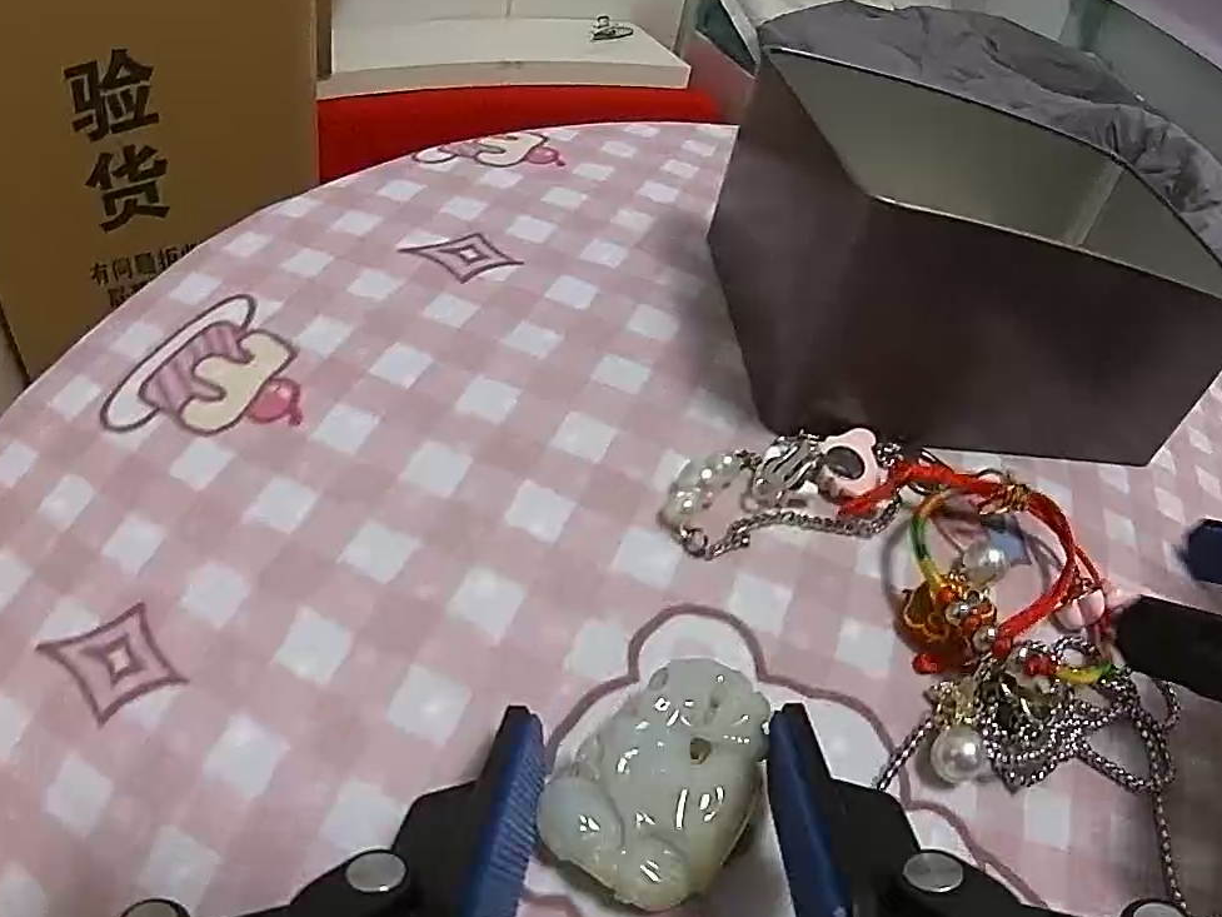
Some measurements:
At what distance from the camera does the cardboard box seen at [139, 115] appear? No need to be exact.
23 in
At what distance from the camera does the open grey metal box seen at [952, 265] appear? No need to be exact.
6 in
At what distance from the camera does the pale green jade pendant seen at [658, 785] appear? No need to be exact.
5 in
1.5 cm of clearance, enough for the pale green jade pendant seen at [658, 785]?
no
